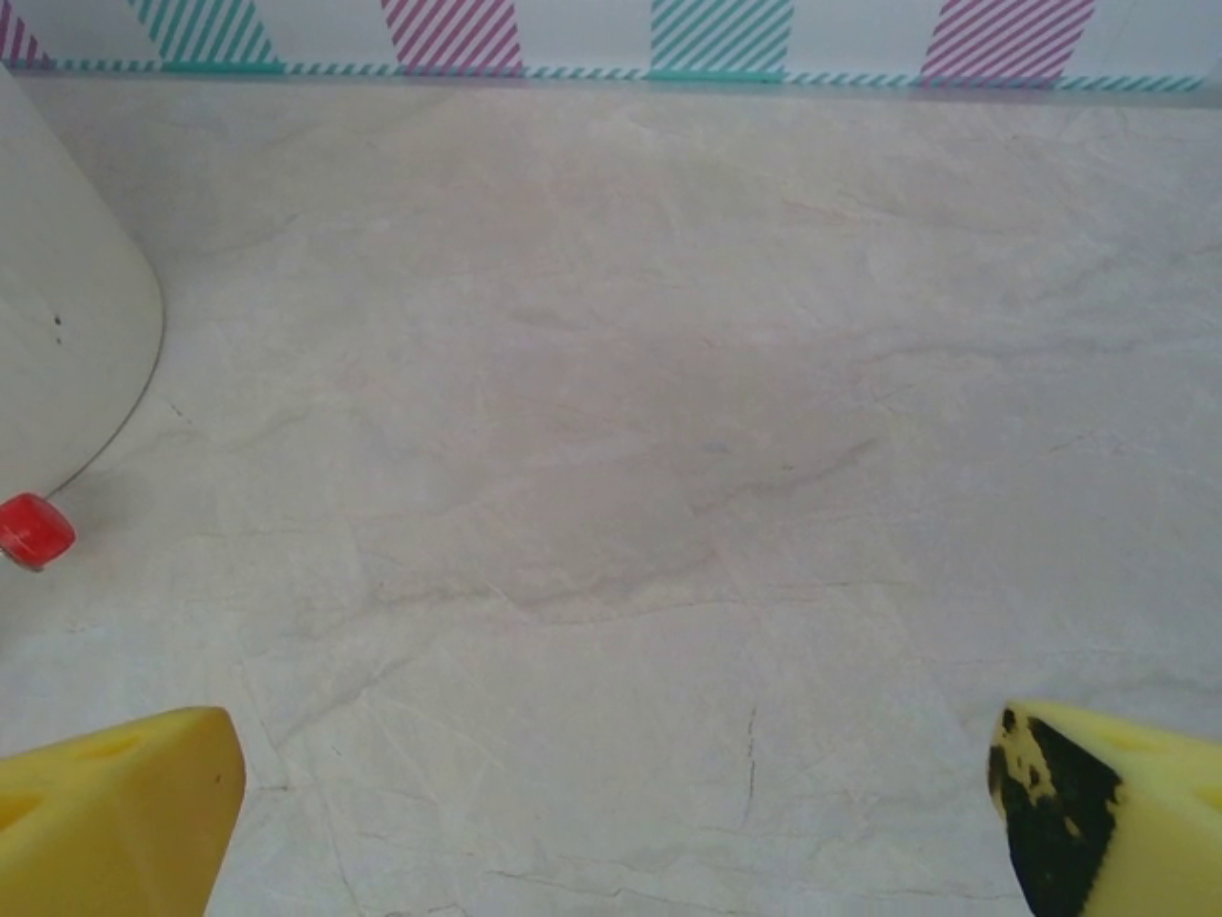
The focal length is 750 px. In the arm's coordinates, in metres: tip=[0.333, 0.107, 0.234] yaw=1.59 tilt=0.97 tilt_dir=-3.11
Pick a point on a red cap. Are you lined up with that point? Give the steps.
Red cap: pixel (35, 533)
Spot straight below the gripper: (630, 836)
Offset right in the image ≈ -0.245 m
Offset up in the image ≈ 0.114 m
Image right, in the arm's axes = (cos(yaw), sin(yaw)) = (cos(1.59), sin(1.59)) = (-0.019, 1.000)
Image up, in the arm's axes = (-sin(yaw), cos(yaw)) = (-1.000, -0.019)
Move = offset right × image right + offset up × image up = -0.245 × (-0.019, 1.000) + 0.114 × (-1.000, -0.019) = (-0.109, -0.247) m
Goal = tip + move = (0.333, 0.107) + (-0.109, -0.247) = (0.224, -0.140) m
Distance to move = √((-0.109)² + (-0.247)²) = 0.270 m
Lined up (within 0.02 m)? 0.270 ≥ 0.02, so no
